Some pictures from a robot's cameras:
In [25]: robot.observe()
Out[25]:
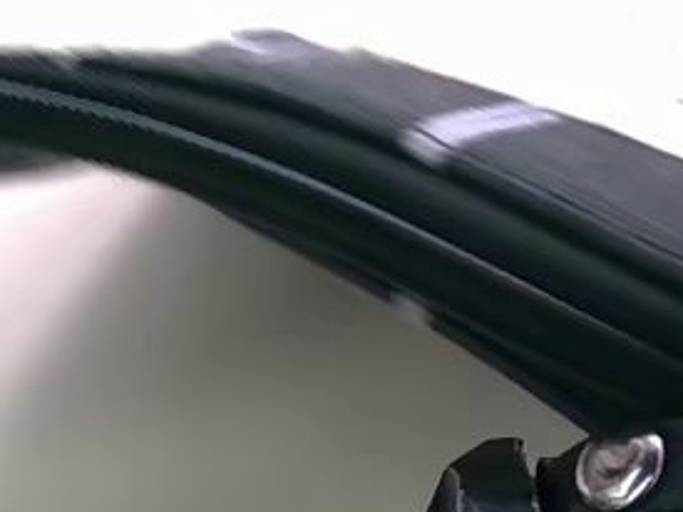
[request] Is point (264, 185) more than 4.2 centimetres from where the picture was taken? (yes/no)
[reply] Yes.
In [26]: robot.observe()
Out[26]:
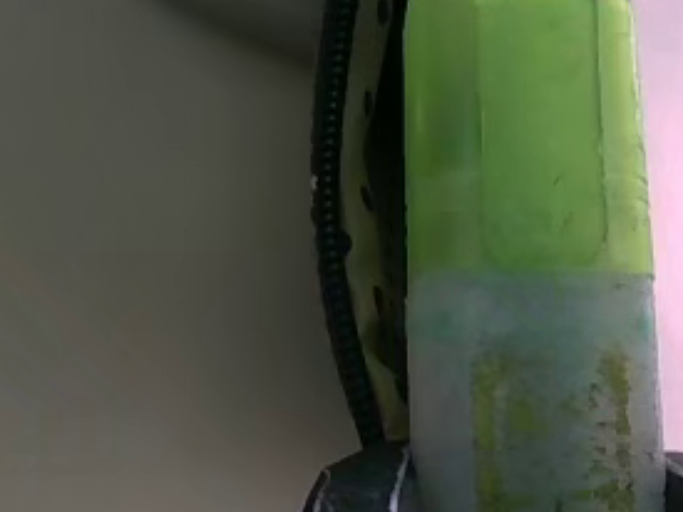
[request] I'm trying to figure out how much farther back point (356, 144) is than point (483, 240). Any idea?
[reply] 2.4 centimetres.
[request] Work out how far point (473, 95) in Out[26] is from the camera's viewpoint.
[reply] 9.6 centimetres.
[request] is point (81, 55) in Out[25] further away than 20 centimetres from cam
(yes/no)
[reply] No.
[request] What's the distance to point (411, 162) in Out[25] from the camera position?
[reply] 9.2 centimetres.
